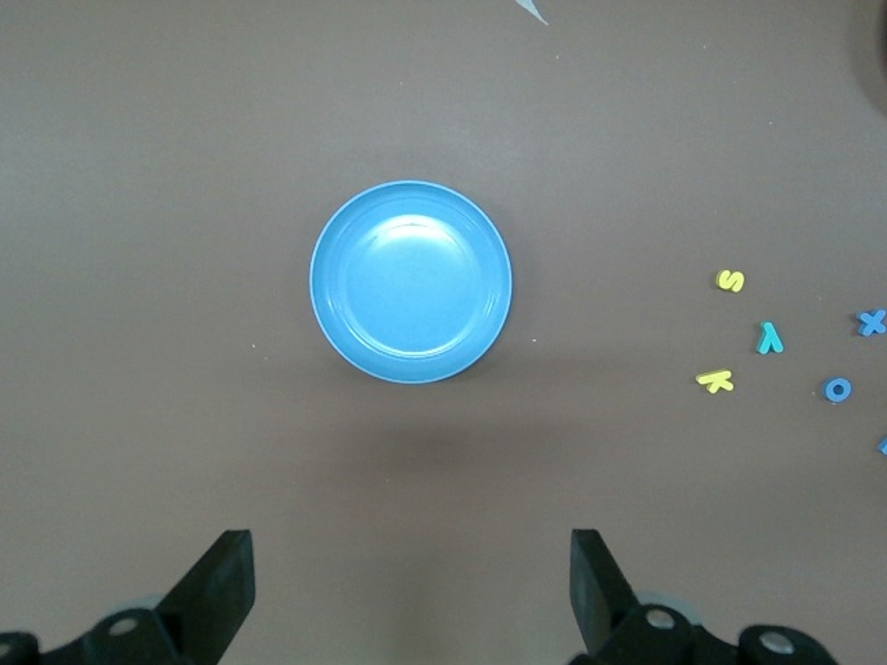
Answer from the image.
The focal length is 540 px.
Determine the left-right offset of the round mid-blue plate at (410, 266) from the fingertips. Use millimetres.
Approximately 27 millimetres left.

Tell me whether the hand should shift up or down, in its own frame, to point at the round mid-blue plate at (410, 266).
Move up.

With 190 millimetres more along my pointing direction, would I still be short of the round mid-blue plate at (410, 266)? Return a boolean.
true

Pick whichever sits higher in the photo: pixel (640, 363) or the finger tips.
Pixel (640, 363) is higher in the photo.

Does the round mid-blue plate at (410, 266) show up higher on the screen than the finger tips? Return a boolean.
True.

